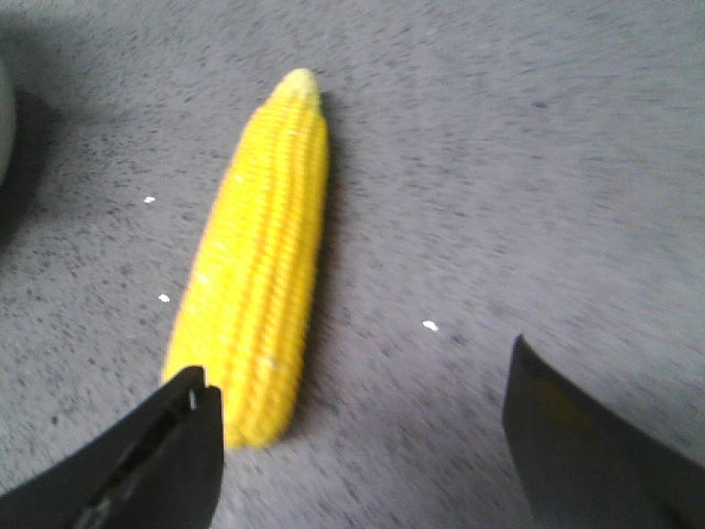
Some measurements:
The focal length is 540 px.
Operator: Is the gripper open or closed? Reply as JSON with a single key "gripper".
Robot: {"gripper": "open"}
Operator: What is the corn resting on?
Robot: The corn is lying on a dark grey speckled surface.
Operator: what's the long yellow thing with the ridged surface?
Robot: a toy ear of corn
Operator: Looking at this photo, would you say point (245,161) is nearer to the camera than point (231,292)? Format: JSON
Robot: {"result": false}
